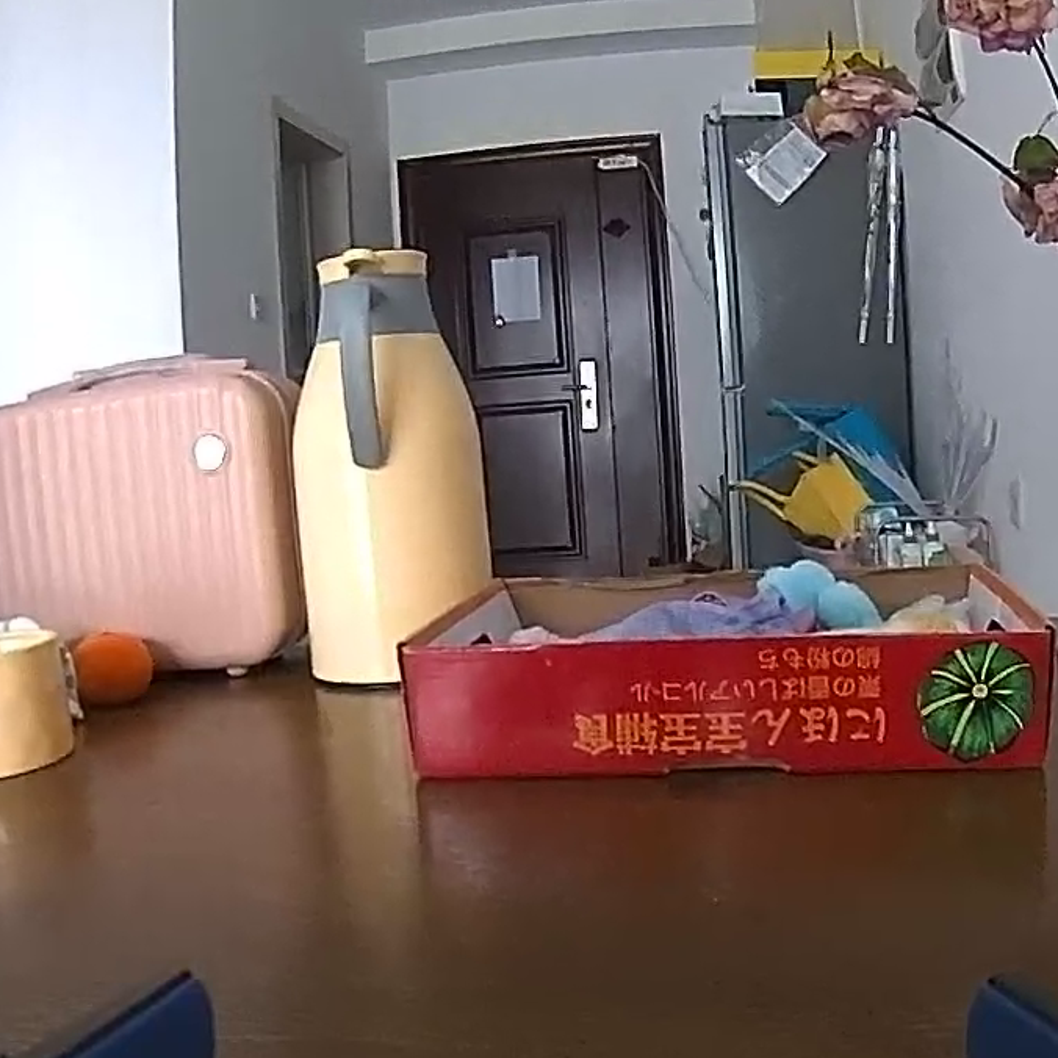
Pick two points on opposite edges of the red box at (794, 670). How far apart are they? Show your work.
Actual size ≈ 32.2 cm
Endpoints: (403, 678), (1052, 666)
Size in pixels = √((1052 - 403)² + (678 - 666)²) = 649 px
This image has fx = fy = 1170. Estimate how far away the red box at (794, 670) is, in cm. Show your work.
Distance = focal length × actual size / size in pixels = 1170 × 32.2 / 649 = 58.0 cm
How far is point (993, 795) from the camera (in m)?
0.526
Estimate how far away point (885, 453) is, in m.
2.861
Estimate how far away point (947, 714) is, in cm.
54.6
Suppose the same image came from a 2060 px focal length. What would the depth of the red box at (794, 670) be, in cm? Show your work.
Distance = focal length × actual size / size in pixels = 2060 × 32.2 / 649 = 102.2 cm
